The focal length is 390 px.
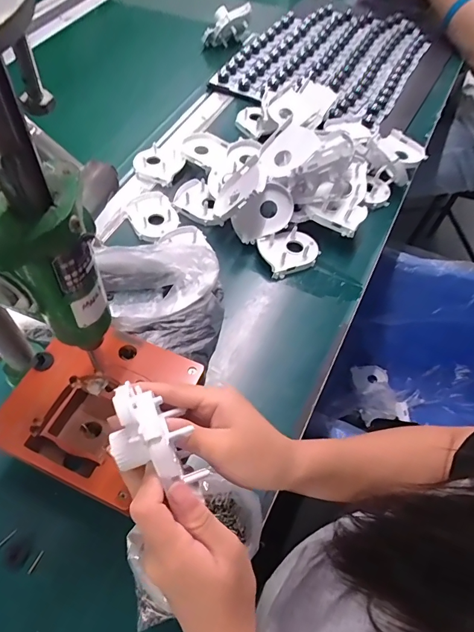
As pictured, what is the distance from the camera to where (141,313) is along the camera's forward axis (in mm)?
451

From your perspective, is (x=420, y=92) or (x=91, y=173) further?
(x=420, y=92)

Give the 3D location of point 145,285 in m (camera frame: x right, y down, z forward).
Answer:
(-0.120, -0.034, 0.511)

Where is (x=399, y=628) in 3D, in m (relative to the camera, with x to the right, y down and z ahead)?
(0.104, 0.200, 0.231)

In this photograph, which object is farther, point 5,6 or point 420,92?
point 420,92

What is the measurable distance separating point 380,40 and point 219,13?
317 millimetres

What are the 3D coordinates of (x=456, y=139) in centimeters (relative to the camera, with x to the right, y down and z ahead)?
(46.5, -36.3, 98.1)

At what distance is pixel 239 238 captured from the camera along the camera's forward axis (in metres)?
0.58

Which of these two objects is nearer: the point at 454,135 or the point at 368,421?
the point at 368,421

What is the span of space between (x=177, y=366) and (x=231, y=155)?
1.316 ft

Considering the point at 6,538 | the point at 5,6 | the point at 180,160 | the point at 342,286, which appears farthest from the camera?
the point at 180,160

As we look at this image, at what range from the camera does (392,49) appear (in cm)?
88.9

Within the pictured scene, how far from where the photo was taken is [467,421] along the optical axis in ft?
2.83

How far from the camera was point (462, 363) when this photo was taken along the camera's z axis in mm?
887

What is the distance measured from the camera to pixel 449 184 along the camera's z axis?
41.29 inches

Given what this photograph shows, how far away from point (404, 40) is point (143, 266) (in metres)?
0.74

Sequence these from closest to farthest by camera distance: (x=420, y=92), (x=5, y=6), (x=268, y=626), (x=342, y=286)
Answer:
(x=5, y=6), (x=268, y=626), (x=342, y=286), (x=420, y=92)

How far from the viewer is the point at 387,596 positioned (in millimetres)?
245

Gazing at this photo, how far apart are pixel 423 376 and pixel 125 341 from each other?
0.75 m

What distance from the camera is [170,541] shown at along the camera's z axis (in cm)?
20.2

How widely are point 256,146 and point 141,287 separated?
0.979 ft

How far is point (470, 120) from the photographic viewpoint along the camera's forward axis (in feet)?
3.25

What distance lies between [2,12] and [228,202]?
0.43 meters
